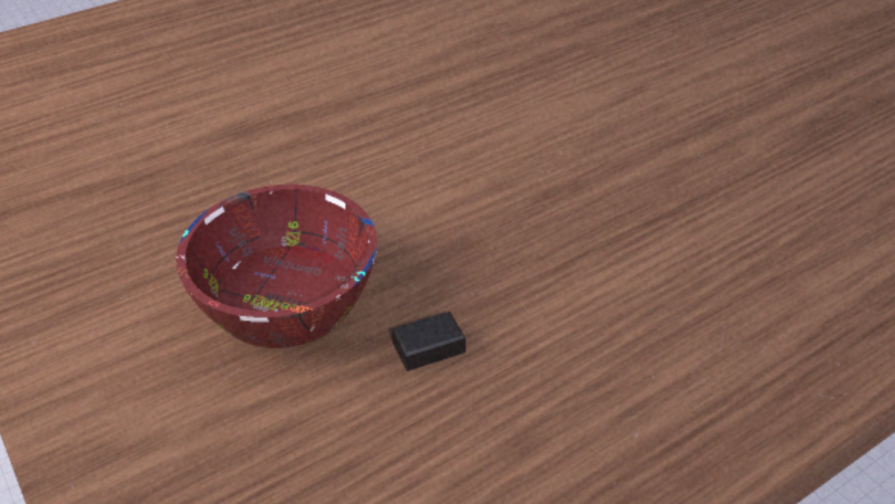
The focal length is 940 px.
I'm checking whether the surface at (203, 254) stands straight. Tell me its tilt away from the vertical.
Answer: 19°
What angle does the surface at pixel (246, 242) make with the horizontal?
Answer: 65°
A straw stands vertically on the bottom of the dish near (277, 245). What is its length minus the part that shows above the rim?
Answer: 0.034 m
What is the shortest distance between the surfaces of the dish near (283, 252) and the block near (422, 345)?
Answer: 0.026 m
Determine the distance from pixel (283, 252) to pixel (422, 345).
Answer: 0.120 m
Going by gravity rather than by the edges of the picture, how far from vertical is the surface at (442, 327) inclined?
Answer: 90°
